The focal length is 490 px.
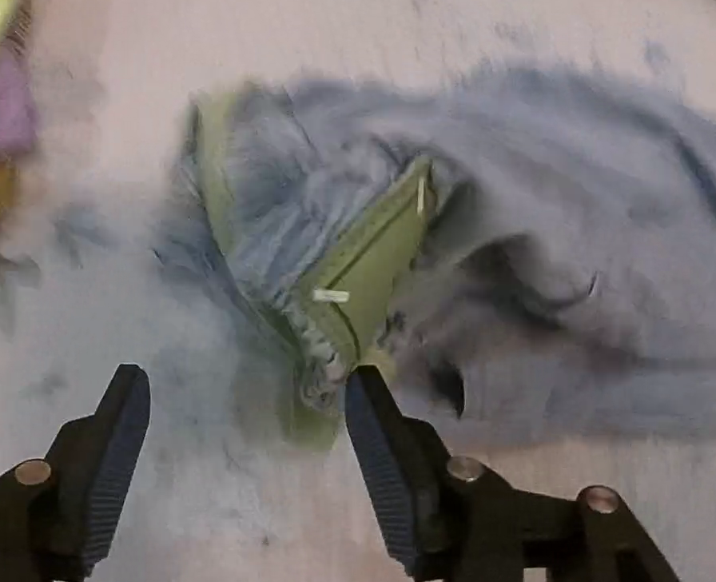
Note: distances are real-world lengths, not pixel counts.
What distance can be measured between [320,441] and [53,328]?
13.9 centimetres

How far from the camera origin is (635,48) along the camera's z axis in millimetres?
377

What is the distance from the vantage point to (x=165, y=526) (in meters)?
0.189

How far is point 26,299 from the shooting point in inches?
8.06

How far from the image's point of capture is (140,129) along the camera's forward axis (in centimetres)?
24.6

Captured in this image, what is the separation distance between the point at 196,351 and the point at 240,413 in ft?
0.116

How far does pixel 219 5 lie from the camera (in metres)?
0.290

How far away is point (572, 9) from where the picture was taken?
37.4 centimetres

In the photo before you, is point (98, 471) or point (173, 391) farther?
point (173, 391)

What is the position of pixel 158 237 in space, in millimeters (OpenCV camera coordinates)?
(-98, -26, 228)

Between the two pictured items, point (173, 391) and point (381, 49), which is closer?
point (173, 391)

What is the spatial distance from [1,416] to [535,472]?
0.860 ft

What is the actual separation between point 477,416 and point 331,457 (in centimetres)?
6.8

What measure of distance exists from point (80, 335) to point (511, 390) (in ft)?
0.667

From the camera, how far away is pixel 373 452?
10.4cm

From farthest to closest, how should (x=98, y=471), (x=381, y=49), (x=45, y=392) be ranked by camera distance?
(x=381, y=49) > (x=45, y=392) > (x=98, y=471)

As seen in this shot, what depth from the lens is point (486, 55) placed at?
12.73 inches

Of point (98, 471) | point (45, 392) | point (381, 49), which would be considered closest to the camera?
point (98, 471)

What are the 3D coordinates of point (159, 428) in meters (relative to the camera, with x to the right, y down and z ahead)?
(-0.086, 0.063, 0.201)

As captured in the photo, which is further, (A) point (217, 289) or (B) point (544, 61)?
(B) point (544, 61)

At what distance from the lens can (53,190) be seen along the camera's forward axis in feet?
0.731

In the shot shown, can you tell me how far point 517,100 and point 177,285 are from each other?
231 millimetres

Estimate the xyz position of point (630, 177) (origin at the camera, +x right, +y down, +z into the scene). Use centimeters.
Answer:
(17.3, -6.4, 26.7)
